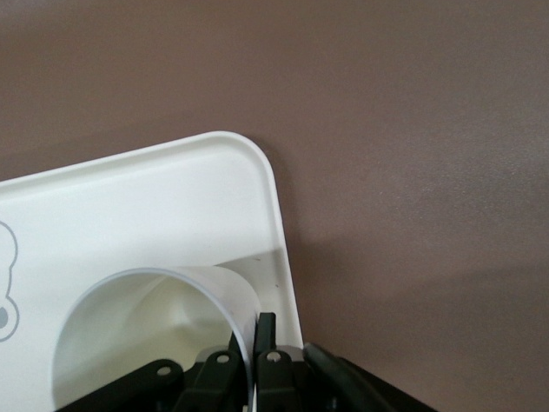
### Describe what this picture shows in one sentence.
A black gripper holds the rim of a white cup over a white tray with rounded corners on a brown surface.

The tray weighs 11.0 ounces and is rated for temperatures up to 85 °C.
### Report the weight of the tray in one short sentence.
The tray weighs 11.0 ounces.

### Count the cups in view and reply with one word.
One

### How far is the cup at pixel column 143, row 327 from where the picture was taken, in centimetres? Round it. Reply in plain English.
That's 18 cm.

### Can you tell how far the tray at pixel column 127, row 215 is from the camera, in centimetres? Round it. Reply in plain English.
I'd estimate 21 cm.

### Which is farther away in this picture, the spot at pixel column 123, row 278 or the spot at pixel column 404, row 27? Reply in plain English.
That would be the spot at pixel column 404, row 27.

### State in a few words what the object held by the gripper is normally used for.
Holding drinks

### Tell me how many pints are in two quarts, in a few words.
Four pints

